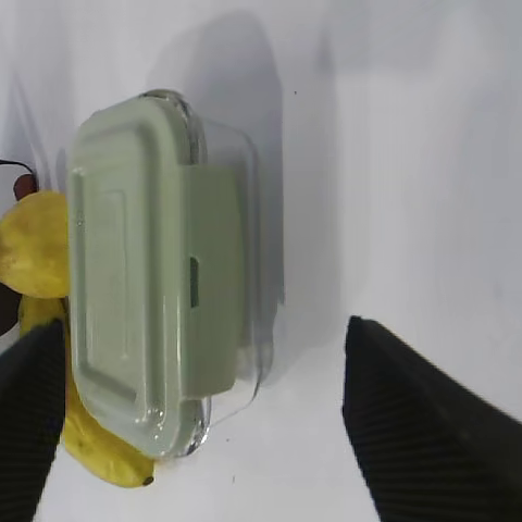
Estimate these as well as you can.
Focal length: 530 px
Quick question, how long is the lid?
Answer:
13.9 cm
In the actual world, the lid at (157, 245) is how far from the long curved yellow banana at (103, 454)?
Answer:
16.7 cm
